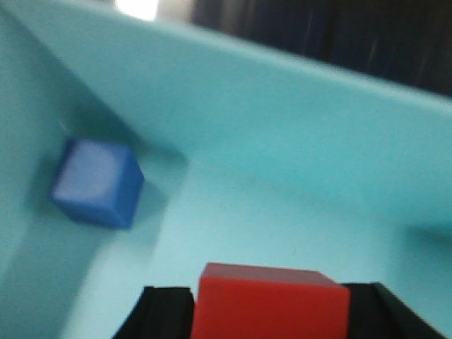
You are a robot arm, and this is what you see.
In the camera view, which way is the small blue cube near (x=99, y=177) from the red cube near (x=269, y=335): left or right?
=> left
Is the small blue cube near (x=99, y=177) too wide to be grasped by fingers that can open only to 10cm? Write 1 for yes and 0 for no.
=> 0
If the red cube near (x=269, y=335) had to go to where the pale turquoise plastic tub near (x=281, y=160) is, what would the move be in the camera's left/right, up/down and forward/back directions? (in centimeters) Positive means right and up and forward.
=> [+1.0, +4.9, +14.9]
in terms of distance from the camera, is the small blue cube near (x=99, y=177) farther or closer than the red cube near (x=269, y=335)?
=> farther
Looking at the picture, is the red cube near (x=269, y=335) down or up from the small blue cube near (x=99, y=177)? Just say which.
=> down
